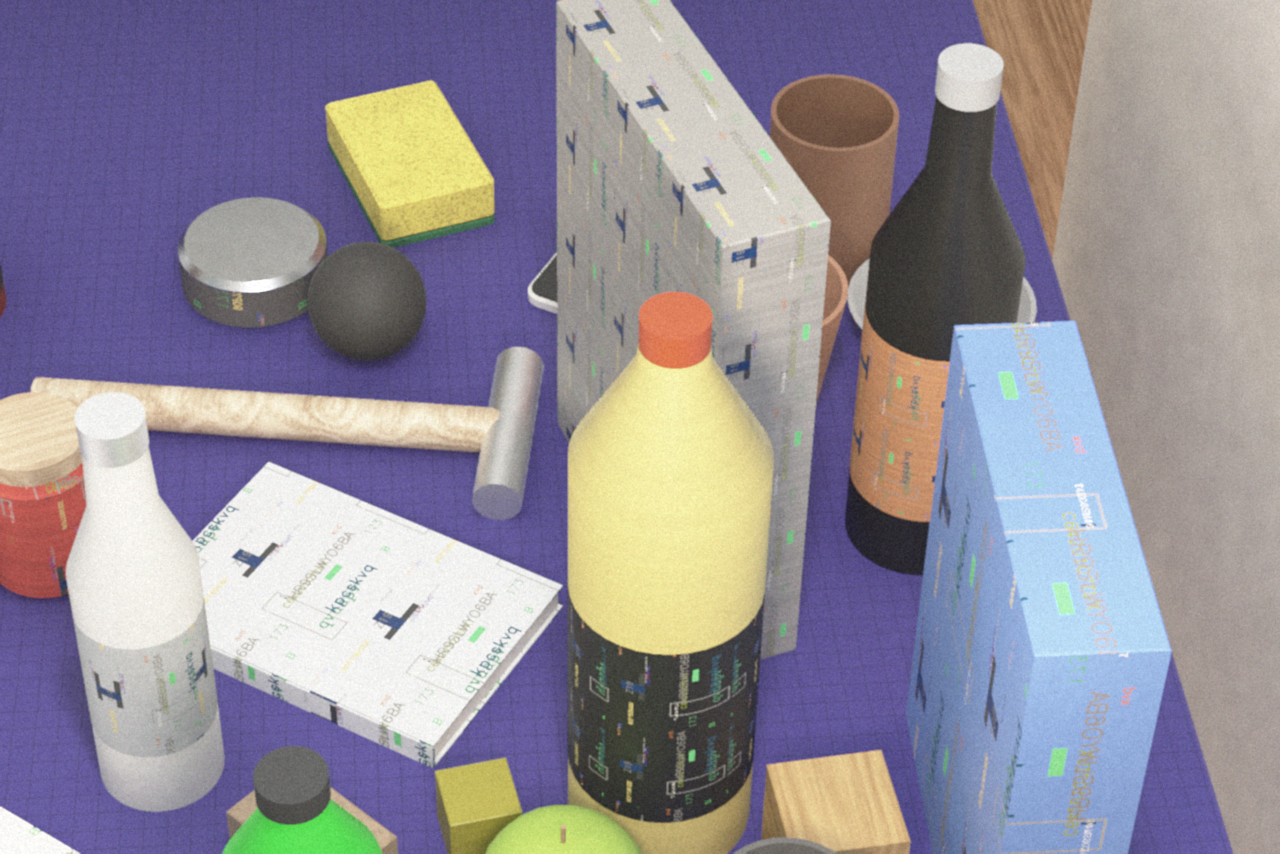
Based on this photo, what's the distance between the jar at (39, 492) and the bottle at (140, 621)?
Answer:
Estimated: 16 centimetres.
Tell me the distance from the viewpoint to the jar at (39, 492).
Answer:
Estimated at 139 centimetres.
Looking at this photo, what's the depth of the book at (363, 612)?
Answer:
142 centimetres, roughly.
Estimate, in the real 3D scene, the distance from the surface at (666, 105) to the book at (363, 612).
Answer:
Around 31 centimetres, point to point.
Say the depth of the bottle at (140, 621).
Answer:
I'd say 125 centimetres.
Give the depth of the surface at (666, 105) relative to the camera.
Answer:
It's roughly 129 centimetres from the lens.
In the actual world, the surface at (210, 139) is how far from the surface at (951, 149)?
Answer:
Roughly 59 centimetres.
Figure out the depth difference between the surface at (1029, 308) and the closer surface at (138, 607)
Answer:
by 35 centimetres
